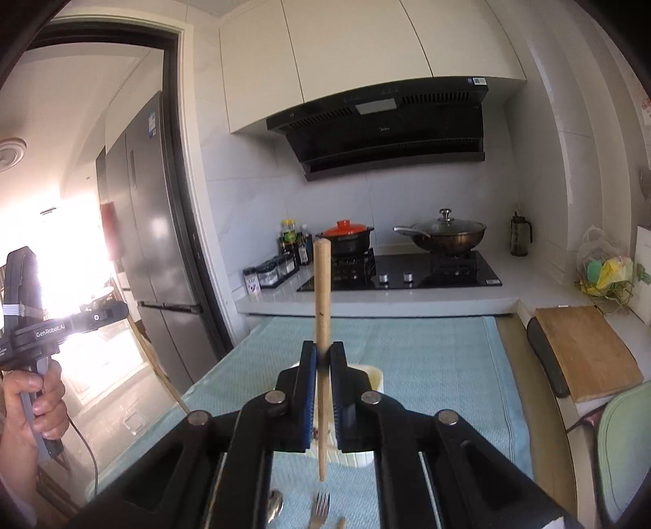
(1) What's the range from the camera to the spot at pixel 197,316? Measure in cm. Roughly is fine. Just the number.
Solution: 104
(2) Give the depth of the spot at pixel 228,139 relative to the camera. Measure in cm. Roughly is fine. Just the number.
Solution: 92
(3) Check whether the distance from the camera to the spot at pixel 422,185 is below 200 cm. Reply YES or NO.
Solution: YES
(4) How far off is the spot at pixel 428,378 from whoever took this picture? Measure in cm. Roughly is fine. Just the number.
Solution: 48
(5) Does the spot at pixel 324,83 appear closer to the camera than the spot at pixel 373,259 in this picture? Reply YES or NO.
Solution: YES
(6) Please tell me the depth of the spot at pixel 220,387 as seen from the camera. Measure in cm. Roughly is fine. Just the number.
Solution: 57
